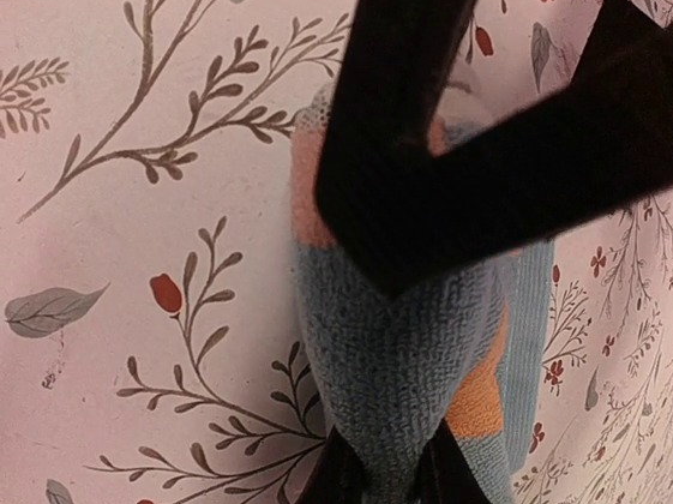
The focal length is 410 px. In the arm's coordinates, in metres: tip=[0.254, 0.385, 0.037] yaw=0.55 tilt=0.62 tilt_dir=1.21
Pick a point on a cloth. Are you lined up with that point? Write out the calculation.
Cloth: at (449, 351)
Going straight down, the gripper lands at: (343, 379)
Offset right in the picture ≈ -0.002 m
Offset up in the picture ≈ 0.029 m
Picture right, in the arm's axes = (cos(yaw), sin(yaw)) = (cos(0.55), sin(0.55)) = (0.853, 0.523)
Picture up, in the arm's axes = (-sin(yaw), cos(yaw)) = (-0.523, 0.853)
Move = offset right × picture right + offset up × picture up = -0.002 × (0.853, 0.523) + 0.029 × (-0.523, 0.853) = (-0.017, 0.024) m
Target = tip + move = (0.254, 0.385) + (-0.017, 0.024) = (0.237, 0.409) m
Distance to move = √((-0.017)² + 0.024²) = 0.029 m
Lined up (within 0.02 m)? 0.029 ≥ 0.02, so no
